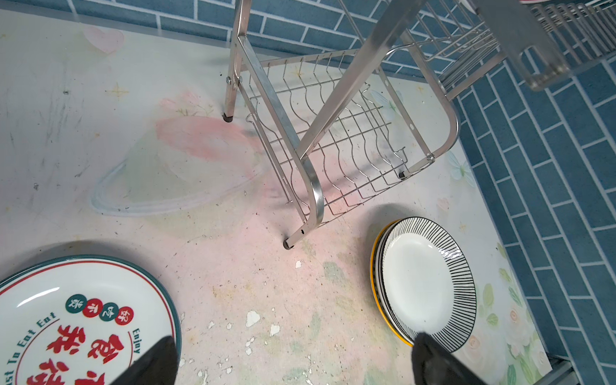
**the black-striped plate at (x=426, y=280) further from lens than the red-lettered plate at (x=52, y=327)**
yes

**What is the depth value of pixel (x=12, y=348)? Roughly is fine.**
Pixel (x=12, y=348) lies at roughly 21 cm from the camera.

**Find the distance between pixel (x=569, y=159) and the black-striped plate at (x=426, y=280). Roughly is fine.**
The straight-line distance between pixel (x=569, y=159) and the black-striped plate at (x=426, y=280) is 42 cm.

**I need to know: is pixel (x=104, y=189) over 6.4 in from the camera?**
yes

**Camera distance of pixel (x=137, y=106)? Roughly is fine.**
From the lens, pixel (x=137, y=106) is about 35 cm away.

